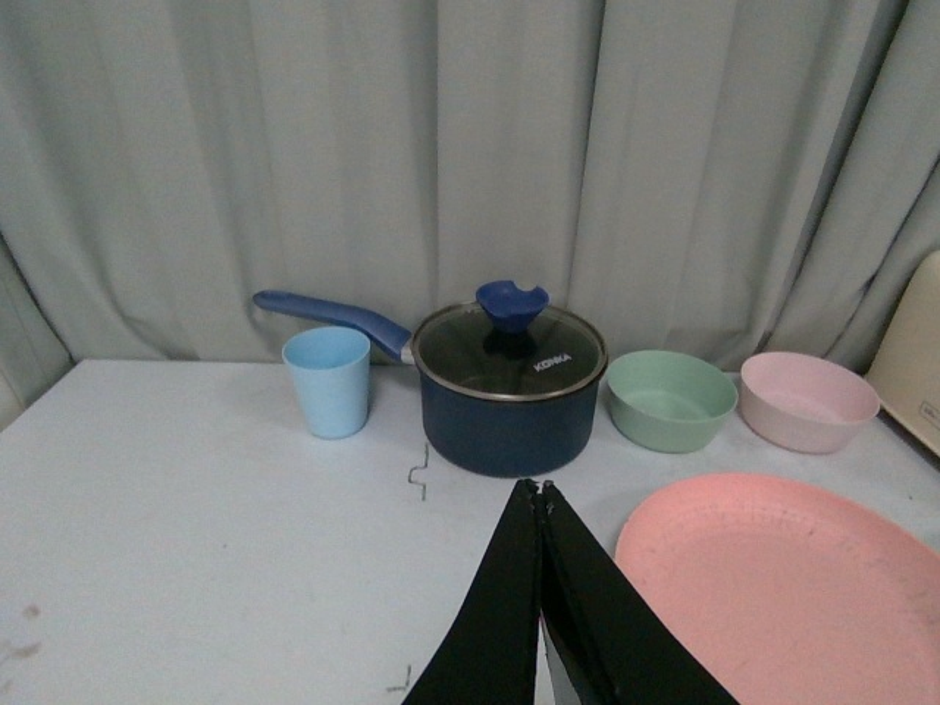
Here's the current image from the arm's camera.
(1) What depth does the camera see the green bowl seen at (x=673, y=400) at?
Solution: 591 mm
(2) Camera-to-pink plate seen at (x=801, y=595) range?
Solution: 393 mm
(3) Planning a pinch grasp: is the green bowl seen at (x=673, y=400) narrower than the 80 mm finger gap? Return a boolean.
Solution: false
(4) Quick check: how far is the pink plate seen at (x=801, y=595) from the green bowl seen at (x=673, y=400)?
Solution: 232 mm
